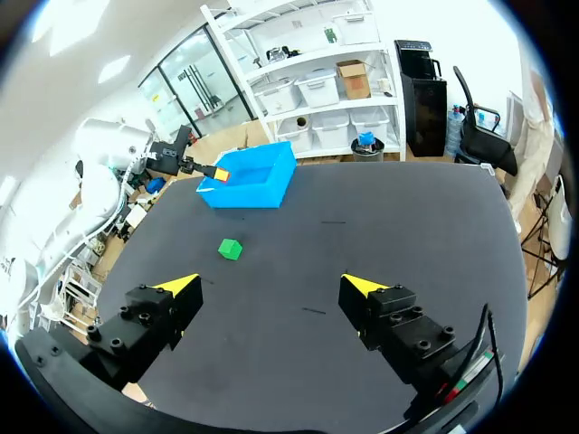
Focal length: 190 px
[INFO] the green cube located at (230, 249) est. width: 42 millimetres.
